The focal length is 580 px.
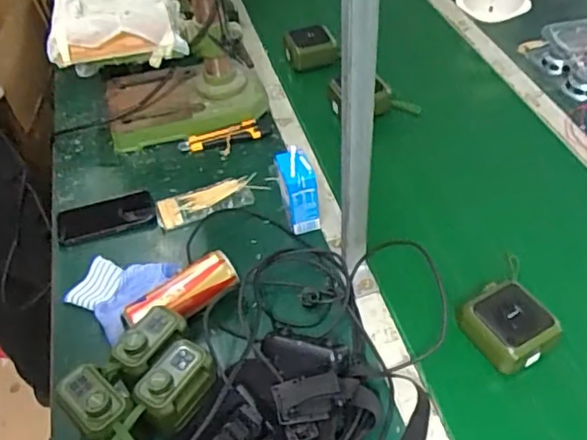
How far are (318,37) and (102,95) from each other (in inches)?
17.33

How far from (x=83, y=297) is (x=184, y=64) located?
513 mm

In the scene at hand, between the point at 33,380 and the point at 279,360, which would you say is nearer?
the point at 279,360

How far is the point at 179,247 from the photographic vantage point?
34.97 inches

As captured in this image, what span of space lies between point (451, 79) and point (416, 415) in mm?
855

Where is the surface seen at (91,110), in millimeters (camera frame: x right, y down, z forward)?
(-397, -214, 1160)

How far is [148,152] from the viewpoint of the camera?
1032 millimetres

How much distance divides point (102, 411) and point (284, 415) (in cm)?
18.7

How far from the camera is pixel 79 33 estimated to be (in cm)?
90.4

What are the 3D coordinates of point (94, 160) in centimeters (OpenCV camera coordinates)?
(-35.2, -10.4, 104.5)

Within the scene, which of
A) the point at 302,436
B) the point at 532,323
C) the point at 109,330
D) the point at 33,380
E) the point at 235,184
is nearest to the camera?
the point at 302,436

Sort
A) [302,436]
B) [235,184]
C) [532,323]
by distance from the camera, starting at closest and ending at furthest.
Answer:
[302,436], [532,323], [235,184]

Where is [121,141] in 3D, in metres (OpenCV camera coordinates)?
(-0.303, -0.138, 1.039)

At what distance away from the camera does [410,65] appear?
4.218ft

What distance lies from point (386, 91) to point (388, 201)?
0.838 feet

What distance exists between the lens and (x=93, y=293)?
81.2 centimetres

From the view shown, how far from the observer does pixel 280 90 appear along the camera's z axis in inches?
45.21

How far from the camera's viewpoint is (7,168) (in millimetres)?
934

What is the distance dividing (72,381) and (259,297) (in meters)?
0.261

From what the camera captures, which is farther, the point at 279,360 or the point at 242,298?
the point at 242,298

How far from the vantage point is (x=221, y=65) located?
1.033 meters

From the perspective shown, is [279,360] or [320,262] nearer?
[279,360]

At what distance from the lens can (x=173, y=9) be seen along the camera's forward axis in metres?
1.032
